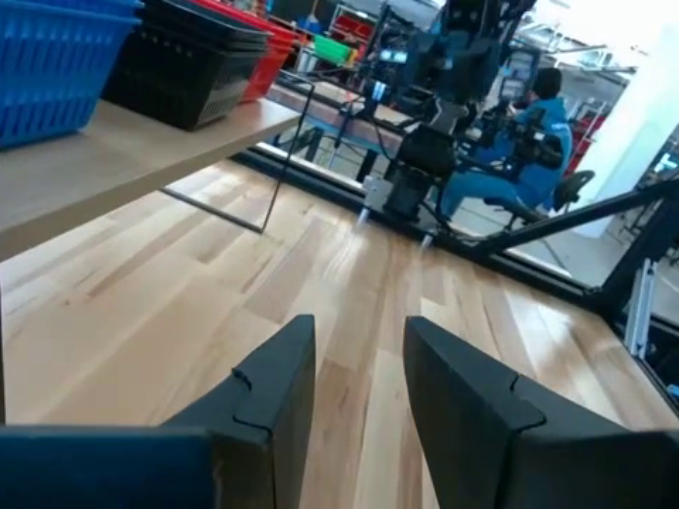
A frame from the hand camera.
the spot at pixel 3,218 distance from viewpoint = 13.7 cm
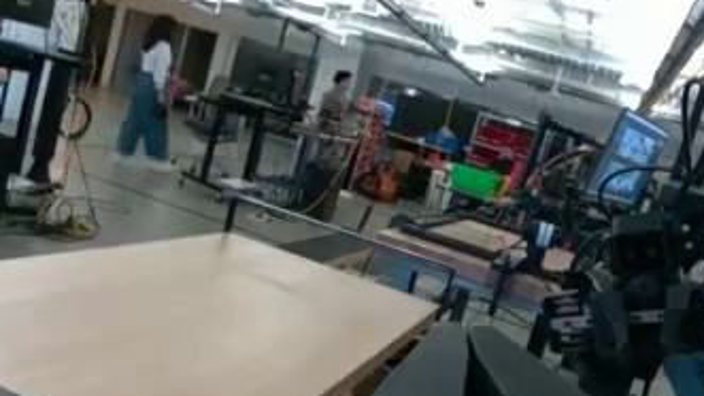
the spot at pixel 124,173 distance from viewpoint = 434.6 cm
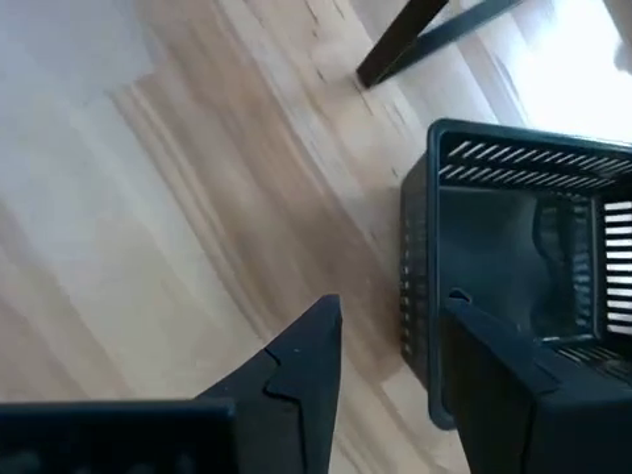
the spot at pixel 274,258 distance from viewpoint = 19.3 cm
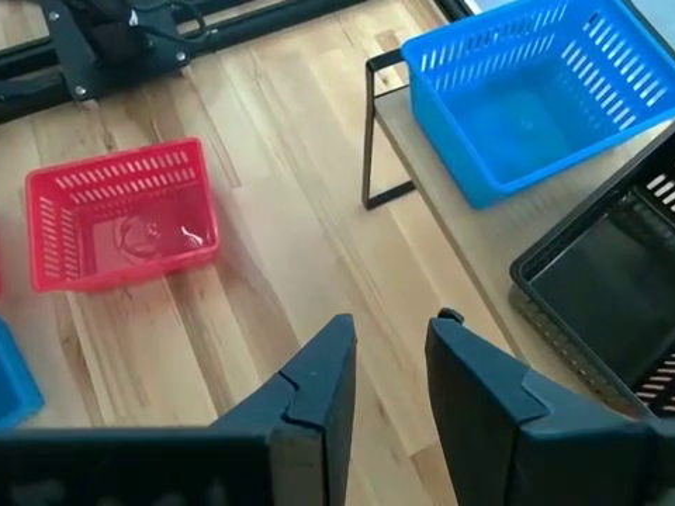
the spot at pixel 596,82 distance from viewpoint = 31.8 cm
